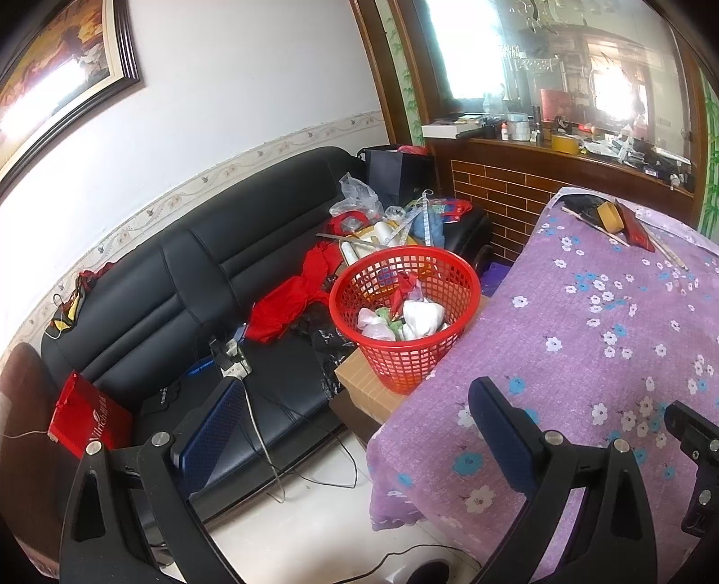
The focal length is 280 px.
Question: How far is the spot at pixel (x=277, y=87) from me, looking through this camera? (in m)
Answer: Roughly 1.065 m.

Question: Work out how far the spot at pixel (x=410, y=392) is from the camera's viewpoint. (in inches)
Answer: Roughly 16.8 in.

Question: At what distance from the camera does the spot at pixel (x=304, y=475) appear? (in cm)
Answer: Roughly 88.2 cm.

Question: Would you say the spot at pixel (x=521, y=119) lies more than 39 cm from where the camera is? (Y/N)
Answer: Y.

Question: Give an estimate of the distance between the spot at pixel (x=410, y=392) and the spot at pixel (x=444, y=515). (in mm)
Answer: Roughly 243 mm.

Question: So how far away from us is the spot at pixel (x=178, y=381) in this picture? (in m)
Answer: Roughly 0.872 m.

